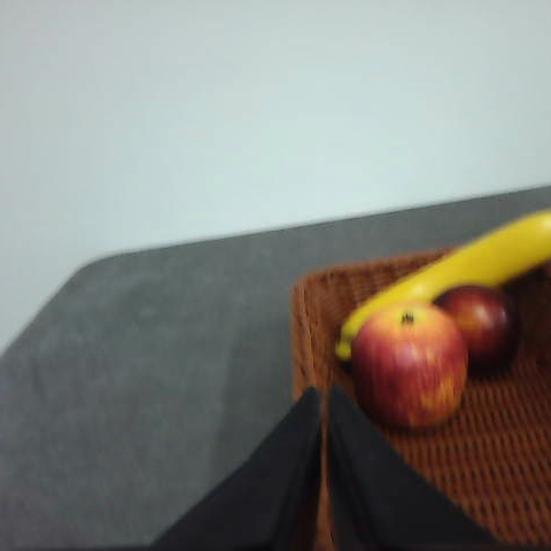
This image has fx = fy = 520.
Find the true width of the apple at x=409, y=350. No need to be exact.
roughly 7 cm

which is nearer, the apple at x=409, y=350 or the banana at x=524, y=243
the apple

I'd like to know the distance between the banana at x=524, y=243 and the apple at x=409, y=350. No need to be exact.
roughly 13 cm

